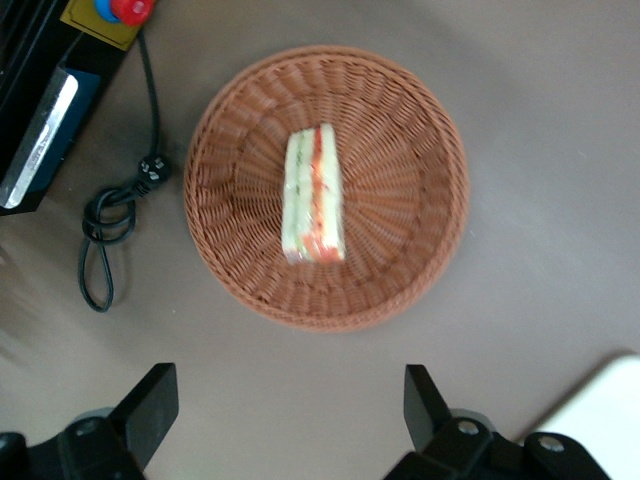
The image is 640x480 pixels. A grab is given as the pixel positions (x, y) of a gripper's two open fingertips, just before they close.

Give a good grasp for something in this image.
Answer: [[270, 217], [353, 212]]

